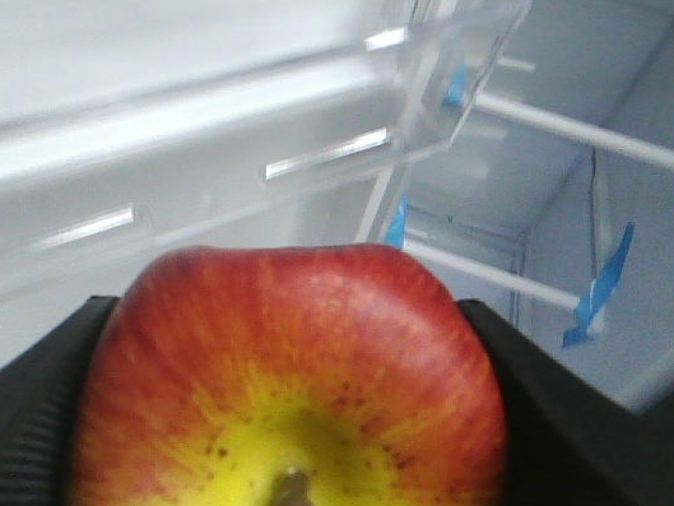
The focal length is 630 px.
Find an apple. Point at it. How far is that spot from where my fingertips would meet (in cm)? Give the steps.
Where the fingertips would meet: pixel (296, 347), depth ≈ 12.0 cm
Apple: pixel (292, 379), depth ≈ 8.6 cm
Forward = object depth − fingertip depth = 8.6 − 12.0 = -3.4 cm
Right of the fingertips ≈ -0.1 cm
Down from the fingertips ≈ -0.4 cm
Straight-line distance = √(forward² + right² + down²) = √((-3.4)² + (-0.1)² + (-0.4)²) = 3.4 cm
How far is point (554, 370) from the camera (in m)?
0.089
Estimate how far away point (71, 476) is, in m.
0.063
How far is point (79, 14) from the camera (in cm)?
27.6
